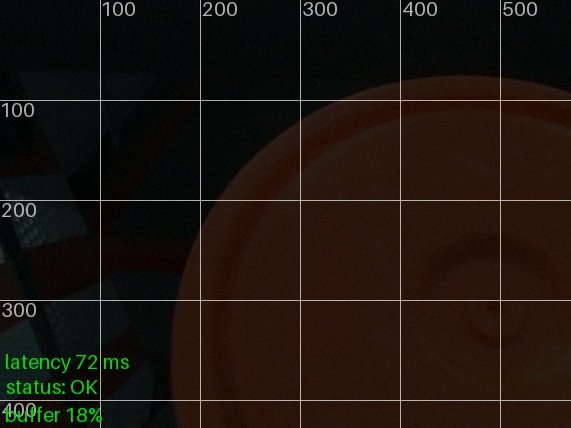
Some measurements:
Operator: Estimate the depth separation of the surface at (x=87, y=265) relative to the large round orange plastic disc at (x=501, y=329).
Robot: 66.3cm
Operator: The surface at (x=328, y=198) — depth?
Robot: 6.5cm
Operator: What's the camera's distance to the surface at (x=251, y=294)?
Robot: 6.4cm
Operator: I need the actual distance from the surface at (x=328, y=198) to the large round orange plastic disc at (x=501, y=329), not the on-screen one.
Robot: 2.1cm
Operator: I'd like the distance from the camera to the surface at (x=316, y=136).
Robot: 6.7cm
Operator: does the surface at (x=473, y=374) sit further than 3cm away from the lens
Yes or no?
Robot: yes
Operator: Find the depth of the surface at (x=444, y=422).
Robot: 6.2cm
